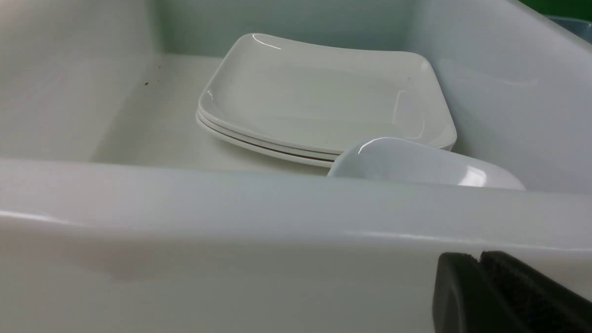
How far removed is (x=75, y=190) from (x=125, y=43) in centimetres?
39.3

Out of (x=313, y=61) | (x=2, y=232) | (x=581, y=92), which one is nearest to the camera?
(x=2, y=232)

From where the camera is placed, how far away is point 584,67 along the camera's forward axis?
0.934 ft

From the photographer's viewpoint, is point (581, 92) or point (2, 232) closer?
point (2, 232)

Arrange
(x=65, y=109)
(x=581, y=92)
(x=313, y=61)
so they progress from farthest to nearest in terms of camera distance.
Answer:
1. (x=313, y=61)
2. (x=65, y=109)
3. (x=581, y=92)

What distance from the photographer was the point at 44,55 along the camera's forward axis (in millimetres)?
327

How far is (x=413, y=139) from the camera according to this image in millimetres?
422

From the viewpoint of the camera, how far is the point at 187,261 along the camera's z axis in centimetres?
12.4

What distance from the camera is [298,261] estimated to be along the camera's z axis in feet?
0.407

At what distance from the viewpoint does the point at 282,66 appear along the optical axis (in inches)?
20.66

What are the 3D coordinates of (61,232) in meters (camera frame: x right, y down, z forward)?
(-0.062, 0.017, 0.119)

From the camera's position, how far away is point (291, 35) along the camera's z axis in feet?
1.908

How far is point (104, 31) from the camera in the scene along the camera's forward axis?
1.393ft

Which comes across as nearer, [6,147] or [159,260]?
[159,260]

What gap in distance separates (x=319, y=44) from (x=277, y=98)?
12.8 centimetres

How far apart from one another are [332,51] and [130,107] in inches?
9.69

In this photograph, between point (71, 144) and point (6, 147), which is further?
point (71, 144)

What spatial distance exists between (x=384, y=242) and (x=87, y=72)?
35.5 cm

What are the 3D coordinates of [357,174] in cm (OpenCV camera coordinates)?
(4.4, 0.6, 31.6)

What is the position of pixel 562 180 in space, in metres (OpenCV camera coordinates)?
(0.181, 0.010, 0.299)

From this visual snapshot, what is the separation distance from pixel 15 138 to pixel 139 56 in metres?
0.240

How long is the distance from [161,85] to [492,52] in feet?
1.153

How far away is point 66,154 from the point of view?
36.2 centimetres
